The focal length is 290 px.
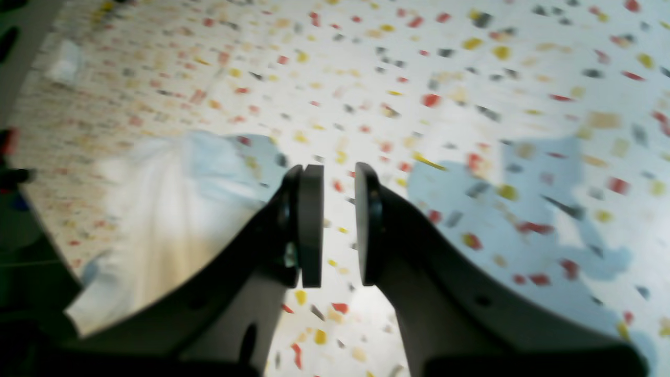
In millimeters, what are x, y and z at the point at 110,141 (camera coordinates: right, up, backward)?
(-291, 61, -368)

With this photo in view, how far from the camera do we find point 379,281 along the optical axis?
0.303 feet

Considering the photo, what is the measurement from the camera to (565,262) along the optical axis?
18.7cm

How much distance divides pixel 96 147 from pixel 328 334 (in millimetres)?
385

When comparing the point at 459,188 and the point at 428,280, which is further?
the point at 459,188

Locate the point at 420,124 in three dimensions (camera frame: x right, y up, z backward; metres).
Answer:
(0.070, 0.053, -0.238)

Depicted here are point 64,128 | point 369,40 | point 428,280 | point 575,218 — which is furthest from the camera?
point 64,128

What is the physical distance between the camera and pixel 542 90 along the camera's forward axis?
0.213 m

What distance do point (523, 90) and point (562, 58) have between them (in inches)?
1.40

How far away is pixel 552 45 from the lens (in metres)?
0.216

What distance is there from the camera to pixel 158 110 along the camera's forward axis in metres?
0.348

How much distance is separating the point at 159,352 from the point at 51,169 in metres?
0.519

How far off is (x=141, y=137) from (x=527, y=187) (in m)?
0.407

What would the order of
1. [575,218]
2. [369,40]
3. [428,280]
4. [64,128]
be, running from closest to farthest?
[428,280] → [575,218] → [369,40] → [64,128]

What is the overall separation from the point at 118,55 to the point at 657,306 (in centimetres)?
60.4

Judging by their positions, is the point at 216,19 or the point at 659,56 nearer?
the point at 659,56

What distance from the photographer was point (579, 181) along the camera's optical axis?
7.63 inches

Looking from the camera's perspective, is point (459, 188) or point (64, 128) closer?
point (459, 188)

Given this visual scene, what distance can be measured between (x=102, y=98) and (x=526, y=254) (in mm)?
519

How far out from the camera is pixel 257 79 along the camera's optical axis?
305mm

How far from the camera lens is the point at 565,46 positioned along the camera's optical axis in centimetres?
21.3

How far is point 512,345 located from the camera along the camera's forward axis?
0.148 feet

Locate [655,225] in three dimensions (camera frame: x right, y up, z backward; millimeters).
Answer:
(200, -23, -176)
